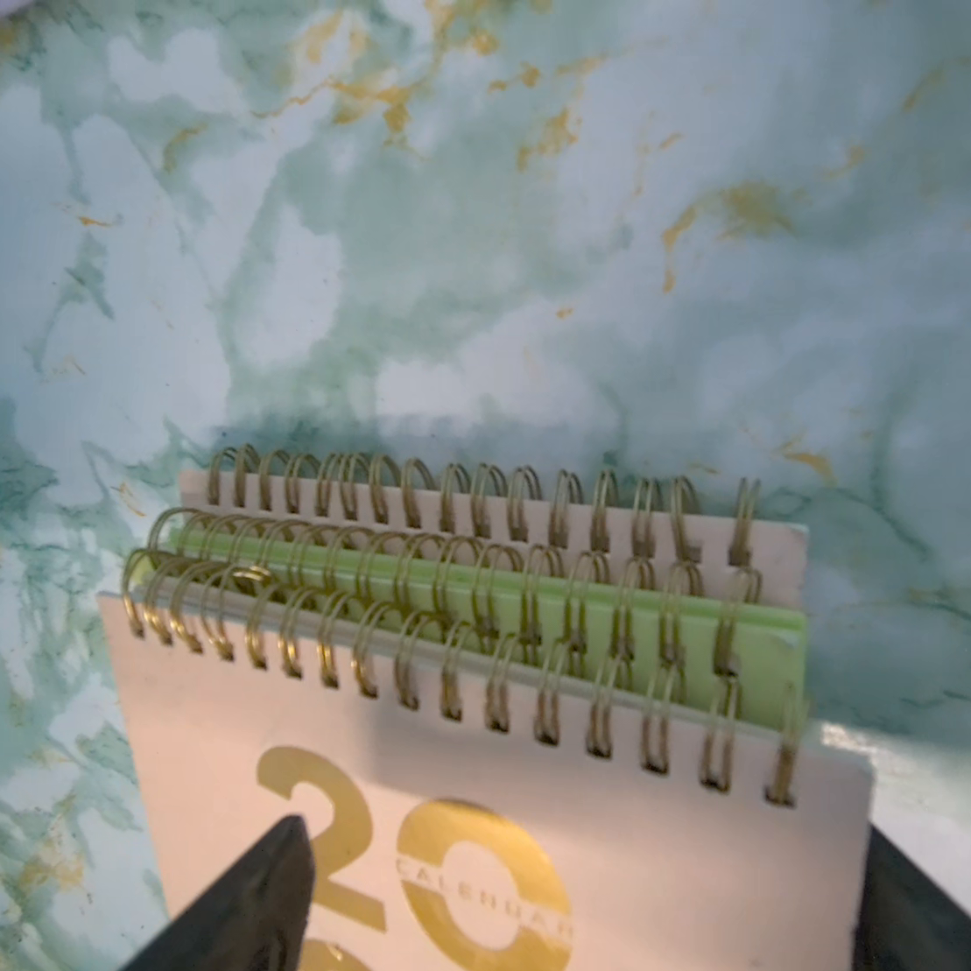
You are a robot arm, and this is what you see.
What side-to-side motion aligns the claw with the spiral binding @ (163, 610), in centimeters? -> Left: 8 cm.
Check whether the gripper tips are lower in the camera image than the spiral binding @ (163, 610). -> Yes.
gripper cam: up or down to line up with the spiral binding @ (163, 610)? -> Up.
